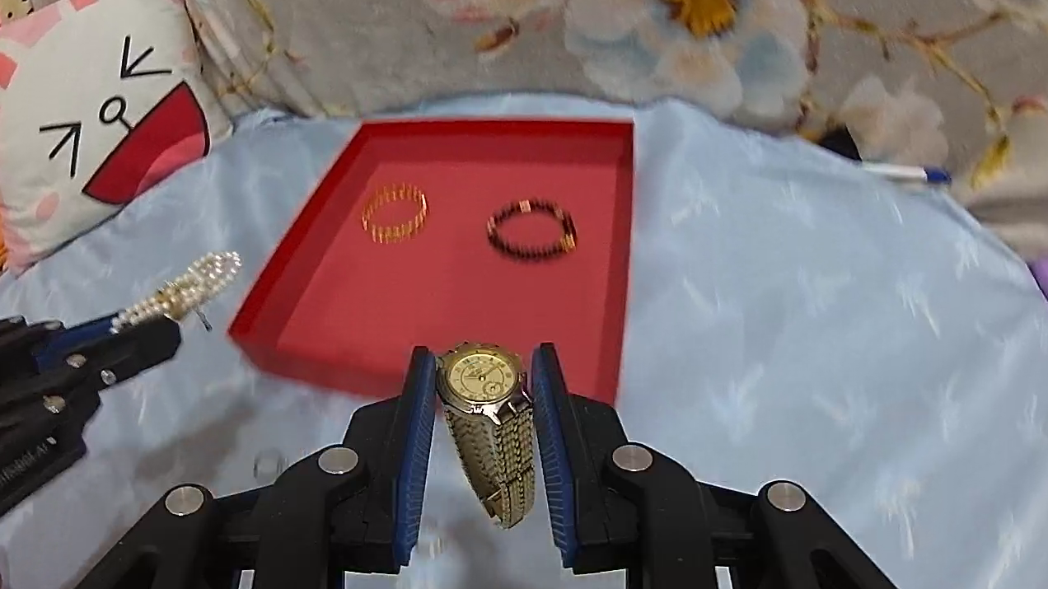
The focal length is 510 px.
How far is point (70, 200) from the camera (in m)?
0.47
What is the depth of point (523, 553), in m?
0.22
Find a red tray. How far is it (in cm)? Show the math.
Location: (337, 310)
Endpoints: (274, 253), (628, 262)
Span in the image = √((628 − 274)² + (262 − 253)²) = 354 px
Actual span ≈ 25.6 cm
Distance = focal length × actual span ÷ span in the image = 510 × 25.6 ÷ 354 = 36.9 cm
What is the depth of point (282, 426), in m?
0.29
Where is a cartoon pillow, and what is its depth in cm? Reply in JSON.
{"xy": [94, 101], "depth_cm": 47.0}
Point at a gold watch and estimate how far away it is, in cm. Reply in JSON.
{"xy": [479, 380], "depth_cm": 11.6}
